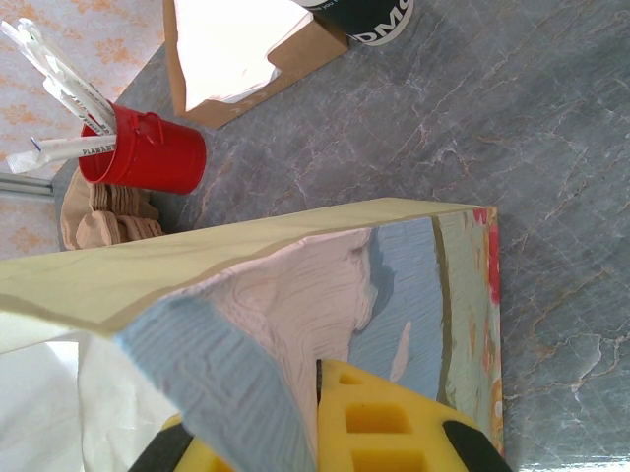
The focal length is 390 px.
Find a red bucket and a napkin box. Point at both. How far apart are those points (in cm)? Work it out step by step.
Red bucket: at (158, 154), depth: about 44.5 cm
Napkin box: at (318, 43), depth: about 35.7 cm
Difference in the image plane: about 20.4 cm
Depth difference = 44.5 - 35.7 = 8.8 cm
Total distance = sqrt(difference in the image plane^2 + depth difference^2) = sqrt(20.4^2 + 8.8^2) = 22.2 cm
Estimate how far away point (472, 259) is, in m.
0.204
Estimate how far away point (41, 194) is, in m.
0.849
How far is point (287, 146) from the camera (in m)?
0.415
